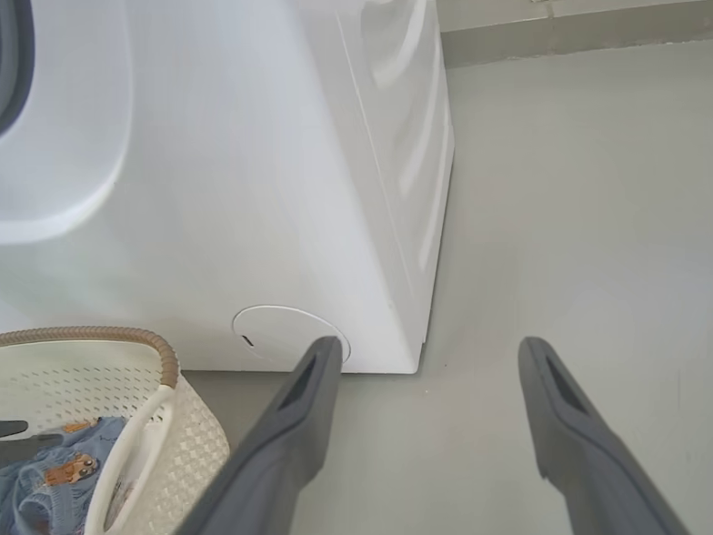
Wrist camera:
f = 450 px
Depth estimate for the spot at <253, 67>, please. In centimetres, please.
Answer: Approximately 21.3cm.
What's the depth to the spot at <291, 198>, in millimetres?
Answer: Approximately 270mm.
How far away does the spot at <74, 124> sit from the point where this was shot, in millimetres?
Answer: Approximately 286mm.
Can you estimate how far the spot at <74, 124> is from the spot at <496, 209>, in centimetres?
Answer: Approximately 42.6cm.
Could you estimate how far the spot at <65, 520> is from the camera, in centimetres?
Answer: Approximately 38.3cm.
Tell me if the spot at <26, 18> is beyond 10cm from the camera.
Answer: Yes.
